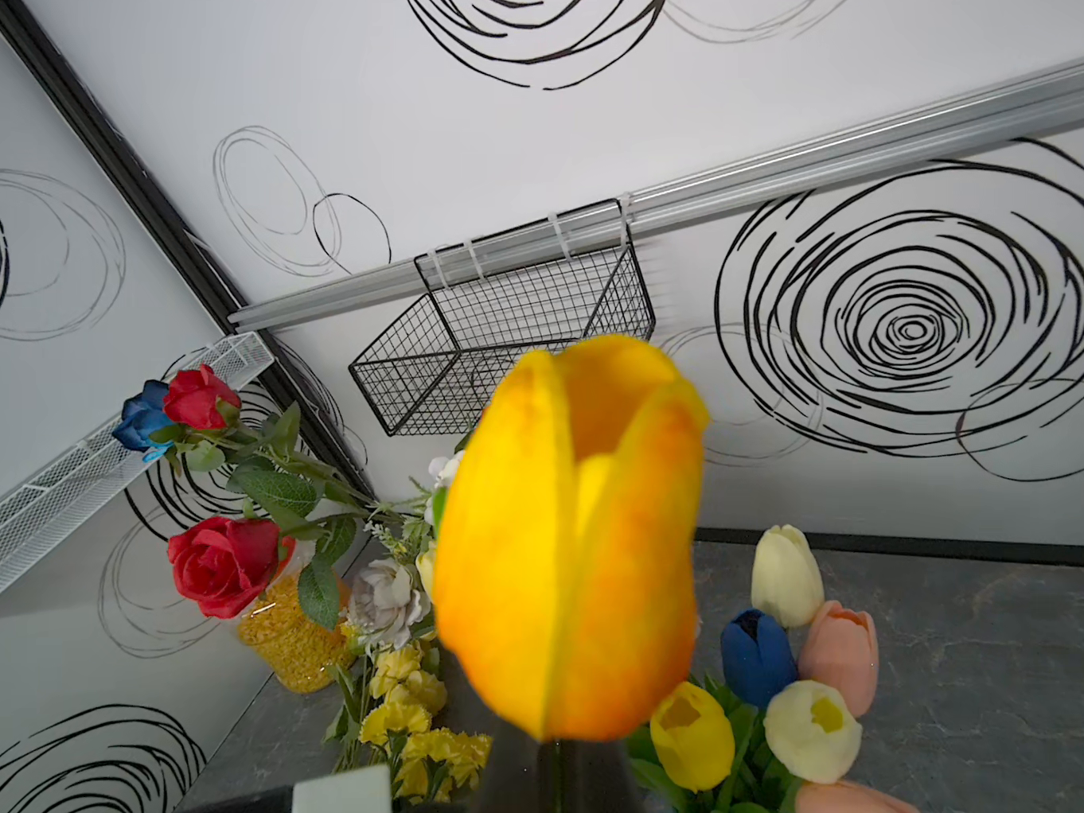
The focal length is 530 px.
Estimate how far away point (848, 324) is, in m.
0.513
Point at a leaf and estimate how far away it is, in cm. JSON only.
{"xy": [319, 584], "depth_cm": 38.5}
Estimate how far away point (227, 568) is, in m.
0.329
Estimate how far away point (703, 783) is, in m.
0.221
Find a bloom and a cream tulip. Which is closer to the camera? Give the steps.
Bloom: pixel (813, 729), depth ≈ 20.7 cm
Cream tulip: pixel (786, 573), depth ≈ 25.5 cm
Comparison: 20.7 < 25.5
Answer: bloom
